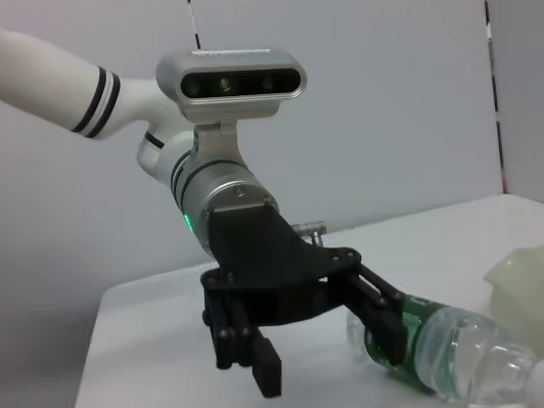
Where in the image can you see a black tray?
I can't see the black tray here.
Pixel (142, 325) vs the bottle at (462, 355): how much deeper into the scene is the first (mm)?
274 mm.
